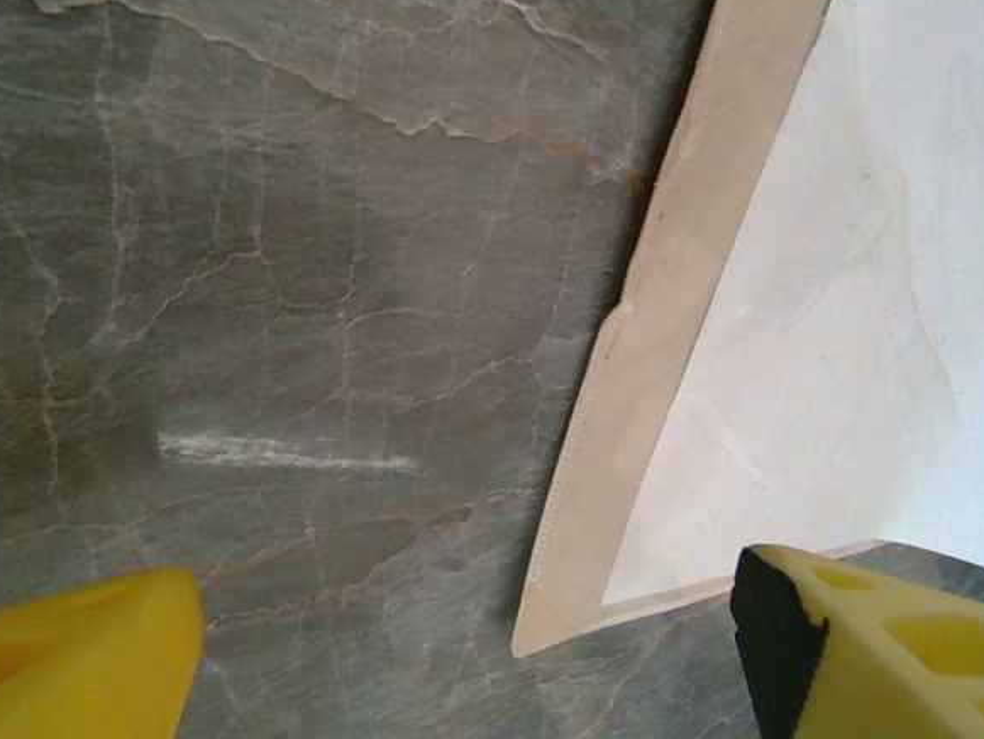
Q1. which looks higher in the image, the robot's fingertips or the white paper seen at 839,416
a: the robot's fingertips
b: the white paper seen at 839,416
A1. b

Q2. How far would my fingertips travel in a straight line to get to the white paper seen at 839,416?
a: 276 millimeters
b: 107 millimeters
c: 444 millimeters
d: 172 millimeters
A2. d

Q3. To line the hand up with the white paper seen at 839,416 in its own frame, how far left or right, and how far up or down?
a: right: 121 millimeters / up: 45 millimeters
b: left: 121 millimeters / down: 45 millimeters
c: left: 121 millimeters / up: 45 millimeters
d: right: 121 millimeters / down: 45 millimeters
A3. d

